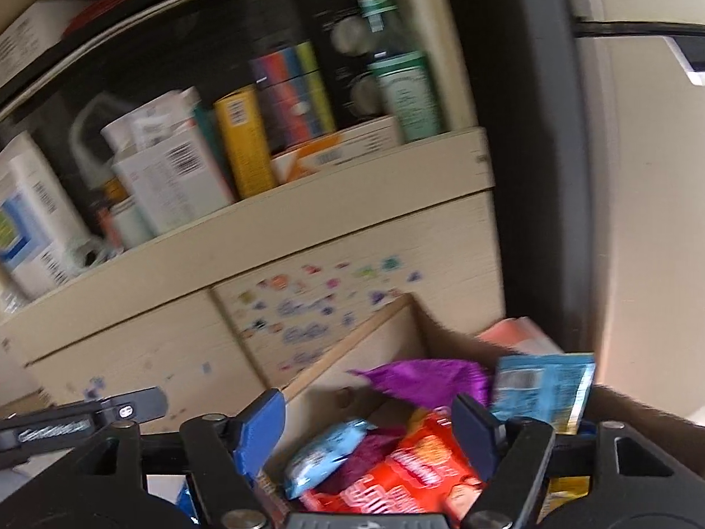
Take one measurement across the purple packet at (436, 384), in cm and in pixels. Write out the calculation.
True size ≈ 8.5 cm
Edges: (371, 384), (489, 384)
Size in pixels = 489 - 371 = 118 px
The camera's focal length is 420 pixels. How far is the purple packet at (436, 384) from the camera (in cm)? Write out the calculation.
Depth = focal length × true size / size in pixels = 420 × 8.5 / 118 = 30.3 cm
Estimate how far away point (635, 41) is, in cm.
20.1
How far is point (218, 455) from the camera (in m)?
0.08
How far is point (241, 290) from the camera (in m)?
0.36
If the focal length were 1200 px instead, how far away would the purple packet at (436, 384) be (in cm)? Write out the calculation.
Depth = focal length × true size / size in pixels = 1200 × 8.5 / 118 = 86.4 cm
